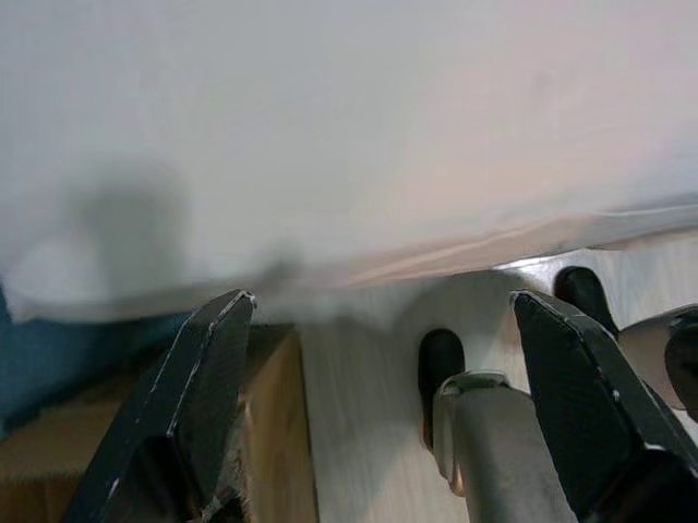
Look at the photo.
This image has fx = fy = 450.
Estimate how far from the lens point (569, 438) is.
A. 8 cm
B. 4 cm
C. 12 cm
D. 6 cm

A. 8 cm

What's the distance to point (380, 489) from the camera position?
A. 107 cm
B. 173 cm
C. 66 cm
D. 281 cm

C. 66 cm

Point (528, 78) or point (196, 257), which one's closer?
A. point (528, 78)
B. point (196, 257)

A. point (528, 78)

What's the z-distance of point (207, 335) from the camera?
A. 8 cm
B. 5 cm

A. 8 cm

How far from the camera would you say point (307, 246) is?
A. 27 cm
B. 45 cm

A. 27 cm

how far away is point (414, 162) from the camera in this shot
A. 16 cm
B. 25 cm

B. 25 cm

